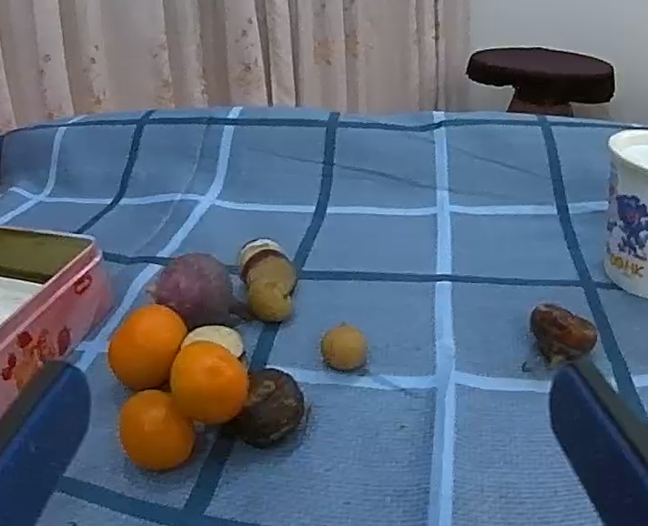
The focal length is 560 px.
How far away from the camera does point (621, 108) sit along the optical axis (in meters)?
2.270

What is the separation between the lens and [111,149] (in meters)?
0.560

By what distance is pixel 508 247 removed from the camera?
1.336 ft

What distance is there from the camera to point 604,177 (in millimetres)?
447

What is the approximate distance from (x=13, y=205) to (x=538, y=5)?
8.183 feet

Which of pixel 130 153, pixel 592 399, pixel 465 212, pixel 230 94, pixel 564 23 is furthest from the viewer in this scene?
pixel 564 23

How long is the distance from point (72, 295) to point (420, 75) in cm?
224.5

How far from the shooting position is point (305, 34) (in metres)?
1.743

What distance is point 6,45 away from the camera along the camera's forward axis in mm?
1054

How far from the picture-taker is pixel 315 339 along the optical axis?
331mm

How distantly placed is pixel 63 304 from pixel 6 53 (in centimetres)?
106.3

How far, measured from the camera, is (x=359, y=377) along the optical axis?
0.300m

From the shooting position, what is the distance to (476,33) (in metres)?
2.493

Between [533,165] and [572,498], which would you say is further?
[533,165]

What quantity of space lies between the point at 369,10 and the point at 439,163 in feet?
5.786

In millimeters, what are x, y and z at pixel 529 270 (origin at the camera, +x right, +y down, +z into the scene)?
(146, 7, 381)

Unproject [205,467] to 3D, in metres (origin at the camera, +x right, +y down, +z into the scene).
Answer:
(-0.055, 0.097, 0.247)

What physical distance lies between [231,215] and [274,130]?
4.42 inches

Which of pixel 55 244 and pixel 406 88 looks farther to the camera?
pixel 406 88

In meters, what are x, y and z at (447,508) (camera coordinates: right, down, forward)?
(0.052, 0.105, 0.218)

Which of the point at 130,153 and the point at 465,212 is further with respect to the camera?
the point at 130,153

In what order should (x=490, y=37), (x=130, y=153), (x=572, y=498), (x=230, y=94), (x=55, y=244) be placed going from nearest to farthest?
1. (x=572, y=498)
2. (x=55, y=244)
3. (x=130, y=153)
4. (x=230, y=94)
5. (x=490, y=37)

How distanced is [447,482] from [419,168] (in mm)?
325
